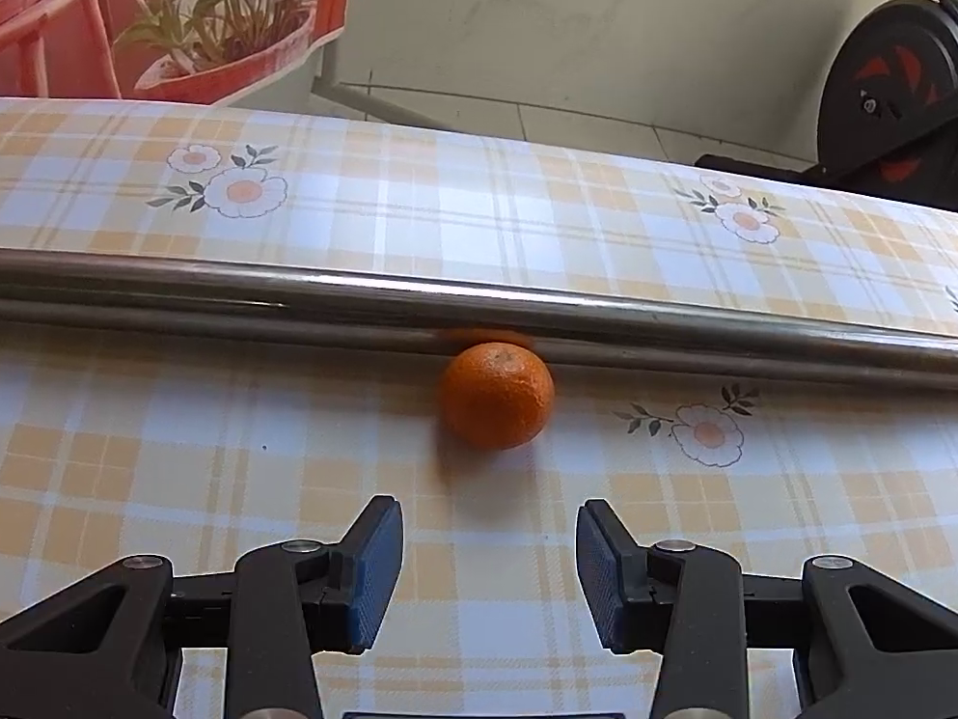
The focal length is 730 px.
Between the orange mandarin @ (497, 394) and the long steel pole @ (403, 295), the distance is 4.9 cm.
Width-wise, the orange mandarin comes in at 3.8 cm.
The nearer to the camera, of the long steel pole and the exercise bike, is the long steel pole.
